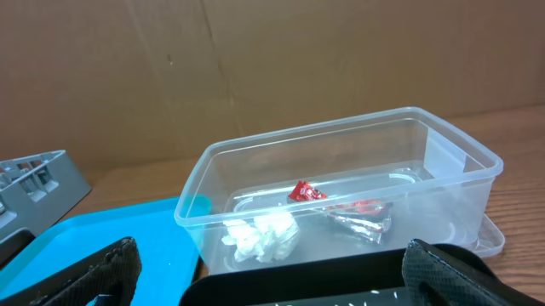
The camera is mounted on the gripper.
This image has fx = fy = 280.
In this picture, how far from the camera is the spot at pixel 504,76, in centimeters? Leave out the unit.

52.7

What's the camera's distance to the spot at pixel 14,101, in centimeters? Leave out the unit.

64.8

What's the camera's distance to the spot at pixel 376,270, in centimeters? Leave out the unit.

26.0

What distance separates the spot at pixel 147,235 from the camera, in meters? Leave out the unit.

0.419

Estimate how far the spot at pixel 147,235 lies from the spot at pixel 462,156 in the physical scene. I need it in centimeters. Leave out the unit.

43.1

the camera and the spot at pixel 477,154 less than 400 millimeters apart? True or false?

true

